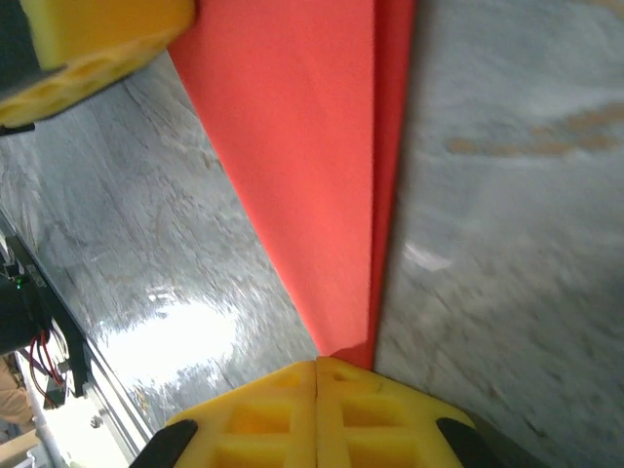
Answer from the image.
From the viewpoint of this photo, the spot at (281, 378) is 8 cm away.
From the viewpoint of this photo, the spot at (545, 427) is 6 cm away.
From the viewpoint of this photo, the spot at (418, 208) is 7 cm away.
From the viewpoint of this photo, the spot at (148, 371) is 19 cm away.
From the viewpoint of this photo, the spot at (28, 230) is 35 cm away.
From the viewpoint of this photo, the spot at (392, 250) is 7 cm away.
